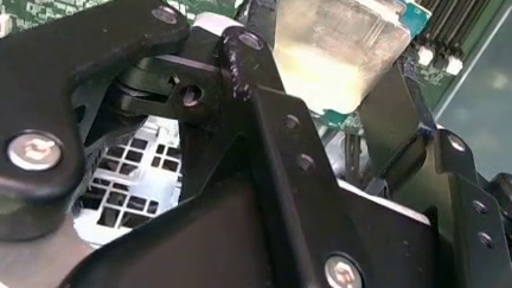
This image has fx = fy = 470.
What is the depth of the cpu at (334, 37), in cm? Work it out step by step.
True size ≈ 4.1 cm
Opposite edges: (277, 5), (387, 68)
Size in pixels = √((387 - 277)² + (68 - 5)²) = 127 px
Distance = focal length · true size / size in pixels = 470 · 4.1 / 127 = 15.2 cm
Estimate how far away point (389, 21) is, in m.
0.14
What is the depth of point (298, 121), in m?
0.09
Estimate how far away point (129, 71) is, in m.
0.10
